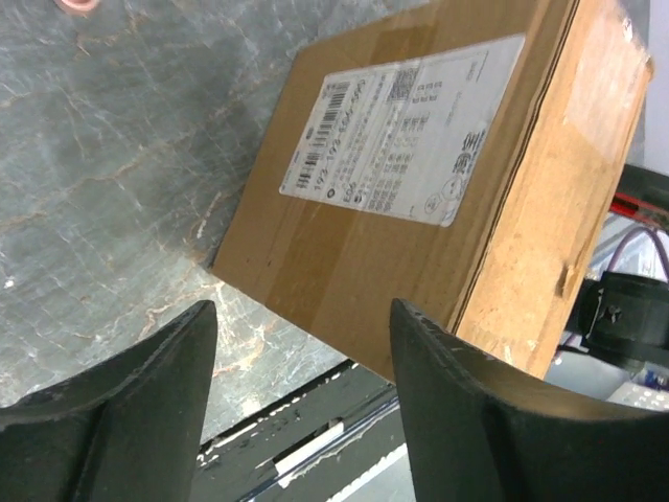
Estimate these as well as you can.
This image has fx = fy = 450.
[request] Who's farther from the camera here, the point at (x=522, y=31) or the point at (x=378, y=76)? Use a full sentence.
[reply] Comparing the point at (x=378, y=76) and the point at (x=522, y=31), the more distant object is the point at (x=378, y=76).
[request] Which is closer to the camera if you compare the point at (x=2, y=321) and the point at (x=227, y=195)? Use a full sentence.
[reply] Comparing the point at (x=2, y=321) with the point at (x=227, y=195), the nearer to the camera is the point at (x=2, y=321).
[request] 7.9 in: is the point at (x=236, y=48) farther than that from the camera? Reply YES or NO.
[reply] YES
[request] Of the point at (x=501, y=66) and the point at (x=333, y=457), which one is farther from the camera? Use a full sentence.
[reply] Of the point at (x=333, y=457) and the point at (x=501, y=66), the one sitting further away is the point at (x=333, y=457).
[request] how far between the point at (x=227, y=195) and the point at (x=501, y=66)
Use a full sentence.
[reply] The direct distance between the point at (x=227, y=195) and the point at (x=501, y=66) works out to 7.5 in.
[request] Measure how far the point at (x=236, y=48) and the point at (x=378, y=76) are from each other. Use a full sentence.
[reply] Measured point to point, the point at (x=236, y=48) and the point at (x=378, y=76) are 4.5 in apart.
